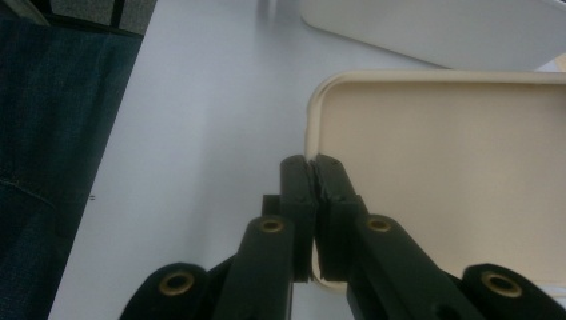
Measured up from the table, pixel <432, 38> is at 3.1 centimetres.
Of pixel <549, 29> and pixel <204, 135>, pixel <549, 29> is higher.
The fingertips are 8.0 centimetres off the table.
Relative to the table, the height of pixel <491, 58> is 3.1 centimetres.
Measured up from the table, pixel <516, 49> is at 4.7 centimetres.
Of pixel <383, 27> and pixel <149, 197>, pixel <149, 197> is lower.
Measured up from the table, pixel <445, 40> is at 3.3 centimetres.
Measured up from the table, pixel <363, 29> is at 1.7 centimetres.
